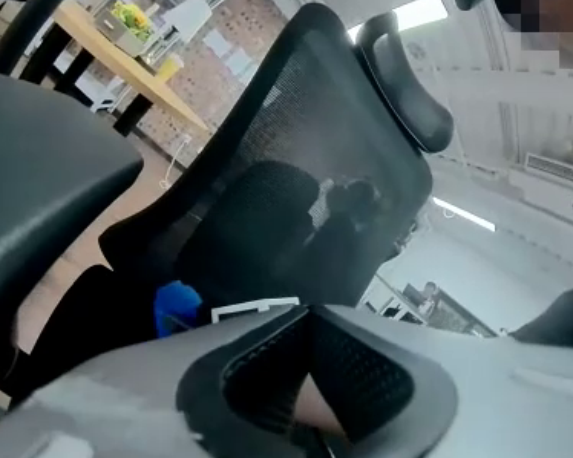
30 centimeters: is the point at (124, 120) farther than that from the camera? yes
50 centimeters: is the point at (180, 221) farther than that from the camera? no
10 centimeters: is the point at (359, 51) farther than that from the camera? yes
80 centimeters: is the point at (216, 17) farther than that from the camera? yes
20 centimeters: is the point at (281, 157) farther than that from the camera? yes
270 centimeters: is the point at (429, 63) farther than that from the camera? no
